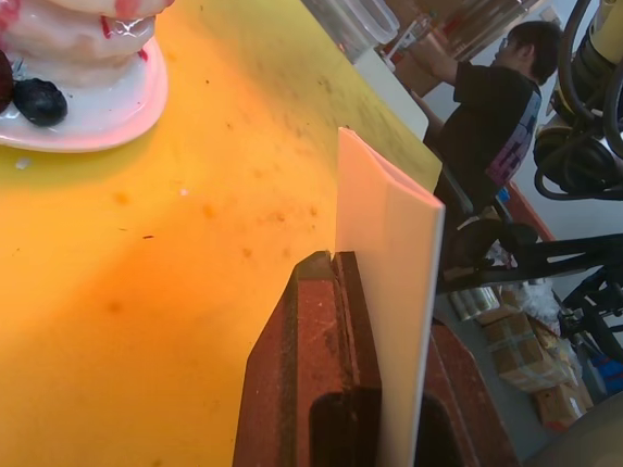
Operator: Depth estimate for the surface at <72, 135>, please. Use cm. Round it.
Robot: around 13 cm
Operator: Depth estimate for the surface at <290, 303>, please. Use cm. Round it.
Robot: around 7 cm
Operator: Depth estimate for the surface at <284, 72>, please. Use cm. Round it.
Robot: around 30 cm
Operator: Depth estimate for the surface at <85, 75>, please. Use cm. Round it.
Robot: around 14 cm
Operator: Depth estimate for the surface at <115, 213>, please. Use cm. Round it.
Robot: around 14 cm
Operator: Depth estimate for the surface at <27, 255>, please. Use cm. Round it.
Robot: around 11 cm
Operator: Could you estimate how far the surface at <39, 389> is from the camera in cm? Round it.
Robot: around 10 cm
